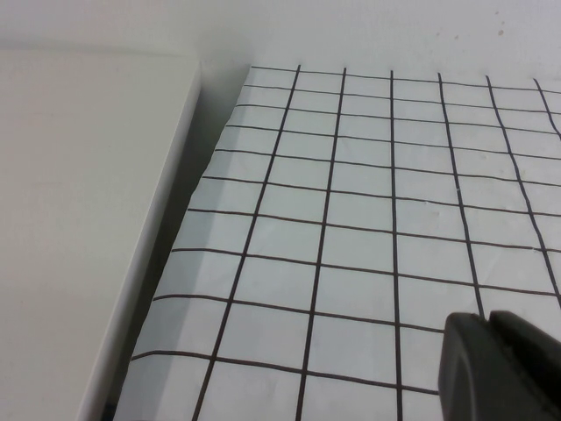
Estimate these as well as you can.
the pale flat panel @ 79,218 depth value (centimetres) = 36.6
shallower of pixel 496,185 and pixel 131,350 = pixel 131,350
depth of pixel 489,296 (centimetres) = 31.4
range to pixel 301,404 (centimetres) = 25.7
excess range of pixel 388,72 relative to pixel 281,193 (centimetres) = 16.4
